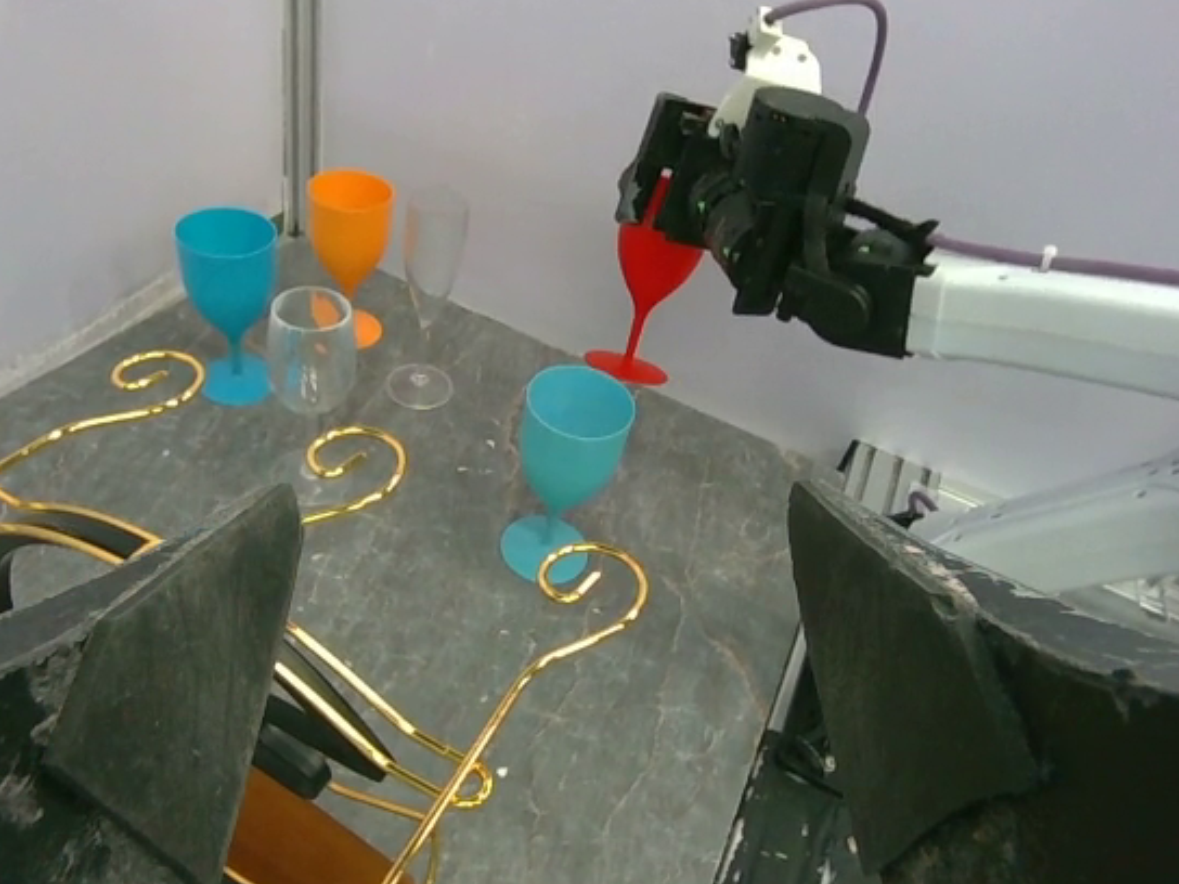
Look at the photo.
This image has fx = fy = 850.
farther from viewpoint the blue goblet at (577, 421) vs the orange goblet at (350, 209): the orange goblet
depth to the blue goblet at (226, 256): 68.7 centimetres
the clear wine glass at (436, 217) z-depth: 72.8 centimetres
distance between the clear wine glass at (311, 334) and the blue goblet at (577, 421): 20.9 centimetres
